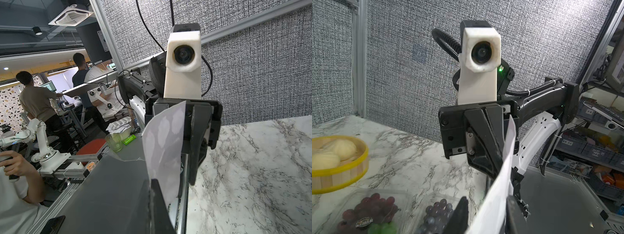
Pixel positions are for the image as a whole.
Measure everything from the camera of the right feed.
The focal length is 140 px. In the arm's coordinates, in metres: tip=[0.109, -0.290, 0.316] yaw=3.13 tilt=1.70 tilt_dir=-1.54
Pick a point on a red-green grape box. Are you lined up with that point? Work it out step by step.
Red-green grape box: at (368, 212)
Where the gripper would land, going straight down: (484, 202)
Offset right in the picture ≈ -0.174 m
Offset up in the picture ≈ 0.140 m, after correcting for the viewing angle (in raw pixels, the point is below the landing spot)
Picture right, in the arm's axes = (cos(yaw), sin(yaw)) = (cos(3.13), sin(3.13)) = (-1.000, 0.012)
Picture up, in the arm's axes = (-sin(yaw), cos(yaw)) = (-0.012, -1.000)
Move = offset right × picture right + offset up × picture up = -0.174 × (-1.000, 0.012) + 0.140 × (-0.012, -1.000) = (0.172, -0.142) m
New position = tip + move = (0.109, -0.290) + (0.172, -0.142) = (0.281, -0.432) m
Length of the move = √(0.172² + (-0.142)²) = 0.223 m
Lined up (within 0.02 m)? 0.223 ≥ 0.02, so no
